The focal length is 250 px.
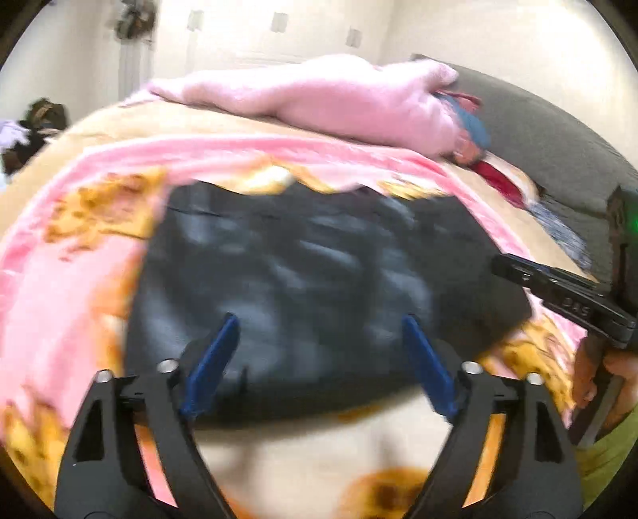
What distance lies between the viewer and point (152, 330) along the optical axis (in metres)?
0.145

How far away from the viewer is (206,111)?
0.761 m

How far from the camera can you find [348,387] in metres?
0.143

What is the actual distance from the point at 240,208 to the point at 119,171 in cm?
31.2

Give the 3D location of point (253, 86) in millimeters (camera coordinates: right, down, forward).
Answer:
(-226, -578, 681)

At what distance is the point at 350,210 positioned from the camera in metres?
0.288

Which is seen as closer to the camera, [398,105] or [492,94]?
[398,105]

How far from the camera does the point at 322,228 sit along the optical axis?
264mm

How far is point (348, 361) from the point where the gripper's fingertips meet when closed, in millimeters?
52

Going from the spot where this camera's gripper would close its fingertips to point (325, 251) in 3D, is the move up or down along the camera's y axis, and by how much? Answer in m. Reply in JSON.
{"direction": "up", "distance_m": 0.038}

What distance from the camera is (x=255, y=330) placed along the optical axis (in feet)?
0.536

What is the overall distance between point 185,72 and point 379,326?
102.91 inches

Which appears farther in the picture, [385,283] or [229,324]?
[385,283]

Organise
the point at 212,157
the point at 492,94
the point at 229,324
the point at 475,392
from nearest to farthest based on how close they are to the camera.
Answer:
the point at 475,392 → the point at 229,324 → the point at 212,157 → the point at 492,94

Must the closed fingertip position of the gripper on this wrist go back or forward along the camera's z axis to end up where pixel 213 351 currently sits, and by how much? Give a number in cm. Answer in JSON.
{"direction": "back", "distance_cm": 5.2}

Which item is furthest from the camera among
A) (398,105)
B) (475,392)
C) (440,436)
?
(398,105)

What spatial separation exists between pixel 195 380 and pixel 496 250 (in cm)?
39.2

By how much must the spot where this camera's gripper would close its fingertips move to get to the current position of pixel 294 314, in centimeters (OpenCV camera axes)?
(-1.8, 1.0, 5.0)

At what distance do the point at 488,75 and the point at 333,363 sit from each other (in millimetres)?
1918

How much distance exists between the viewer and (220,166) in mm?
383

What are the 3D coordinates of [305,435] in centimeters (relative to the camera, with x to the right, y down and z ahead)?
(-1.0, 13.2, 14.3)

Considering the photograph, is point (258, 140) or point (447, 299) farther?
point (258, 140)

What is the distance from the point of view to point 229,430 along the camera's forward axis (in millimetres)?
134

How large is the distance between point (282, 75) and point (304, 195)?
620 mm

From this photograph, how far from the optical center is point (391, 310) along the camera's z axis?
0.657ft

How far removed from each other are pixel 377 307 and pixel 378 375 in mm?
63

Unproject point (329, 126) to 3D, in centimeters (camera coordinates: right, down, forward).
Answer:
(3.2, -40.8, 70.8)
